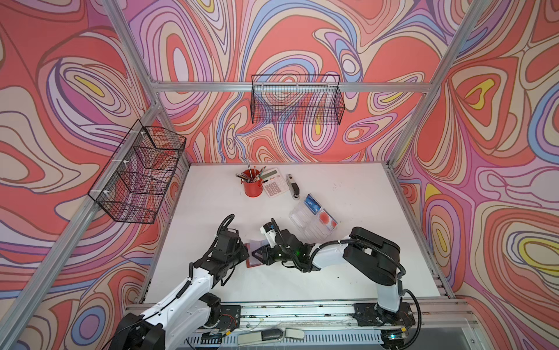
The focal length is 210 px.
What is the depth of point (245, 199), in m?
1.099
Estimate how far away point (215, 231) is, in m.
0.678
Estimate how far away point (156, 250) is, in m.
0.956
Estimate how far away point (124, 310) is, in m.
0.758
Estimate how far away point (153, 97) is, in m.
0.934
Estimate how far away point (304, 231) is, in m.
0.953
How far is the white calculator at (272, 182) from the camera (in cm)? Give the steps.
Endpoints: (266, 169), (279, 195)
Real span ≈ 16.0 cm
Span in pixels = √((279 − 266)² + (195 − 169)²) = 29 px
Depth = focal length × real span / span in pixels = 210 × 16.0 / 29 = 115.9 cm
